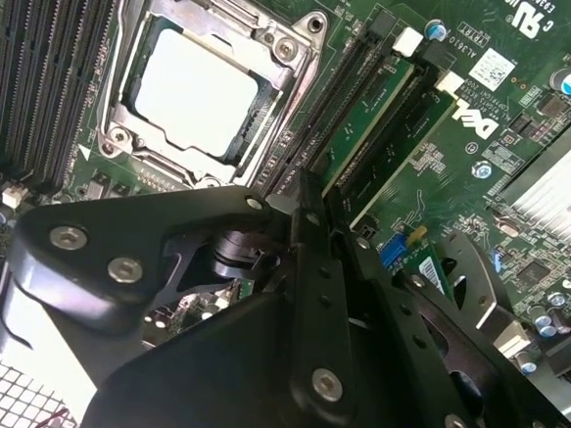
The distance from the camera to pixel x=306, y=205 is 5.3 in.
The distance from the camera to pixel x=417, y=328 is 3.6 in.
The distance from the camera to pixel x=451, y=203 is 7.0 in.
The distance from the camera to pixel x=217, y=255 is 4.4 in.
The distance from the camera to pixel x=167, y=371 is 2.5 in.
